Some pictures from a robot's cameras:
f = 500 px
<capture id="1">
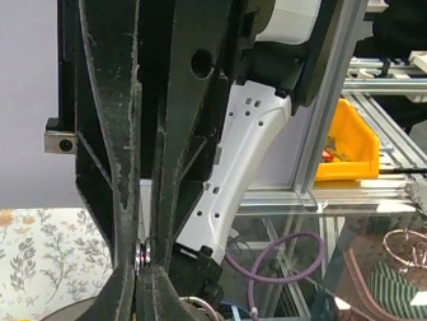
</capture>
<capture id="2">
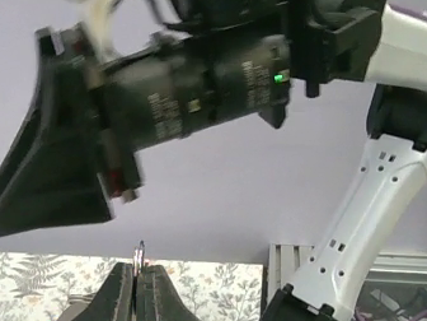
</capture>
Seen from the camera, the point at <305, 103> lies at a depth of 0.76 metres.
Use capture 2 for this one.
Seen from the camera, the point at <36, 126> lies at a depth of 0.30 metres.
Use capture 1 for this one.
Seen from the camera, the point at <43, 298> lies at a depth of 0.61 metres.
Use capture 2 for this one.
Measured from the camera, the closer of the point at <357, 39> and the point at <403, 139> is the point at <357, 39>.
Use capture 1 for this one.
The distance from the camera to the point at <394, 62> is 1.43 metres.
